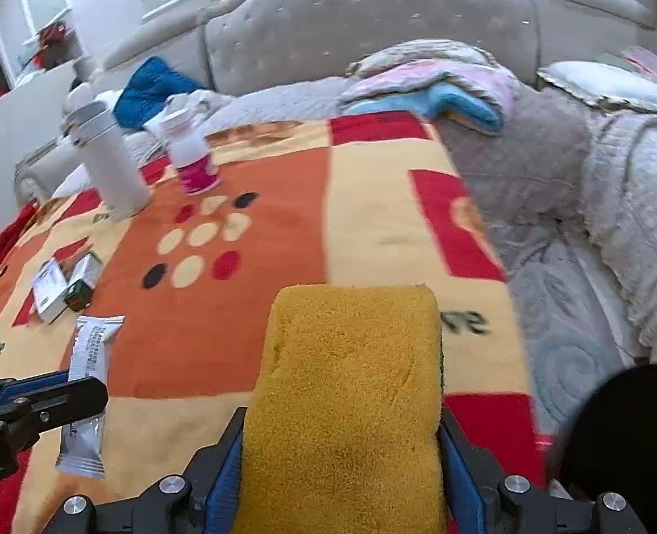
How far does the camera sit from pixel 81,238? In cm, please. Reply in plain English.
Looking through the camera, pixel 81,238 is about 42.3 cm away.
Checking: how far is the yellow sponge at 346,423 from my camera right now? In cm, please. Reply in plain English.
By my estimate, the yellow sponge at 346,423 is 9.2 cm from the camera.
Are the camera and pixel 255,97 more than 200 cm apart? (Y/N)
N
checking depth order, pixel 53,172 or pixel 466,396 nearer the camera? Reply in plain English.
Depth-wise, of pixel 53,172 and pixel 466,396, the nearer is pixel 466,396.
depth from camera for pixel 340,329
In cm, please. Reply in plain English.
Relative to the camera, pixel 340,329 sits at a depth of 11.5 cm.
Of pixel 601,498 and pixel 338,88, which has the smaller depth? Reply in plain English.
Pixel 601,498 and pixel 338,88 differ in depth, and the closer of them is pixel 601,498.
In the actual world, the yellow sponge at 346,423 is how far from pixel 255,97? In cm, please. Reply in plain English.
The direct distance between the yellow sponge at 346,423 and pixel 255,97 works out to 134.3 cm.
